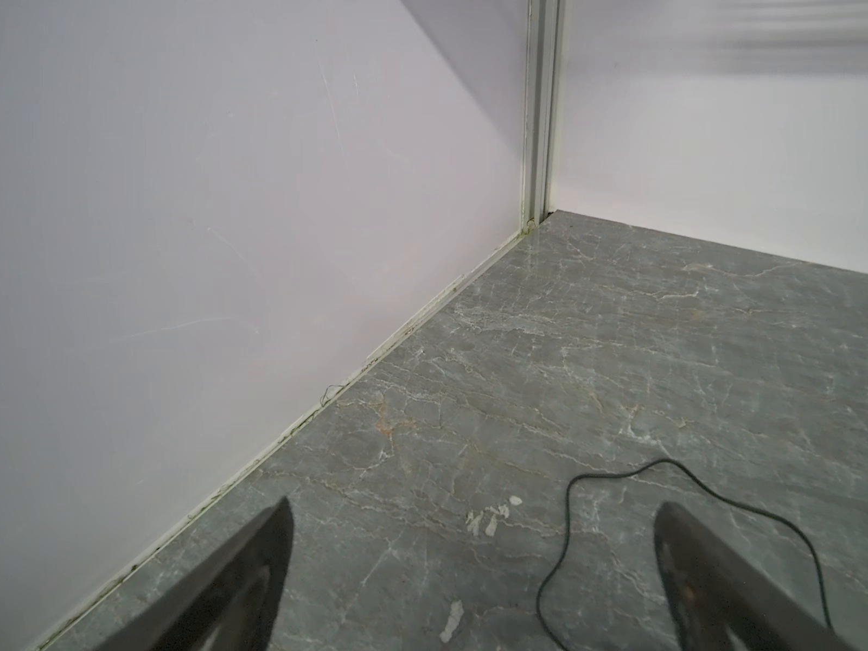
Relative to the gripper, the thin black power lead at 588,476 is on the right.
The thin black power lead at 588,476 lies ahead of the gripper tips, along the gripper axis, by 108 mm.
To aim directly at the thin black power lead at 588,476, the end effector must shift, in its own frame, down.
